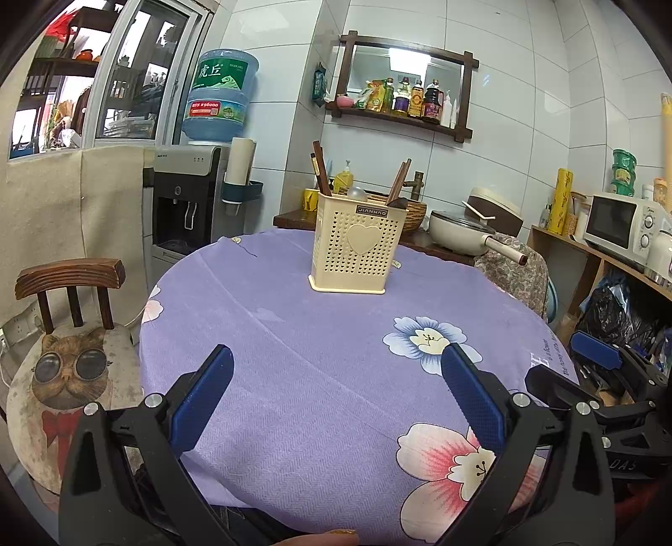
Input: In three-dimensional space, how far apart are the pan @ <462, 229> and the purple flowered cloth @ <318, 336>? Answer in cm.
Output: 75.2 cm.
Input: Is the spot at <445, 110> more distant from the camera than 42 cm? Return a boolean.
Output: True
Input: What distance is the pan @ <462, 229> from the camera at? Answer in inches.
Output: 33.2 in.
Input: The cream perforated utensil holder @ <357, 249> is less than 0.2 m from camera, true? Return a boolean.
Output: False
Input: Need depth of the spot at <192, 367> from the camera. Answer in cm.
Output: 21.1 cm.
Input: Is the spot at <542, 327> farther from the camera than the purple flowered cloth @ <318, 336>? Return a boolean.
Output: True
